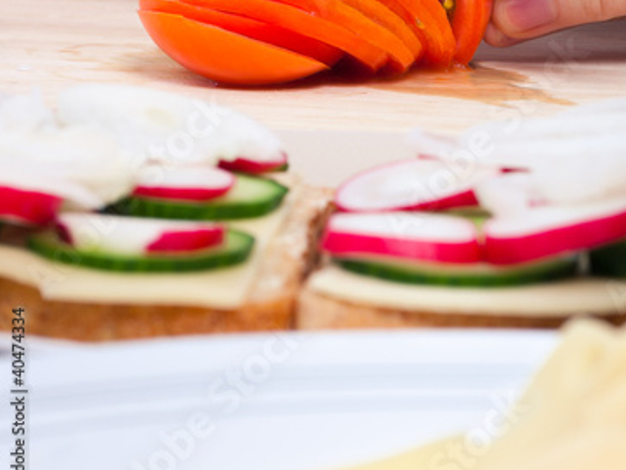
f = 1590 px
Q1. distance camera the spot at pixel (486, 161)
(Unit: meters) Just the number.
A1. 0.341

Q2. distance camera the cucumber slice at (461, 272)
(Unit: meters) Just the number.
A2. 0.308

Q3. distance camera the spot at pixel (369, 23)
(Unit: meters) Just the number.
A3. 0.481

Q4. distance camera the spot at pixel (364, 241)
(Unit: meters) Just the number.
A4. 0.314

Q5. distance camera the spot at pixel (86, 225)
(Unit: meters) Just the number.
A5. 0.309

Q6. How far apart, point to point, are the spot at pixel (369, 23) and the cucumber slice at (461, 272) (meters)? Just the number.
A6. 0.182

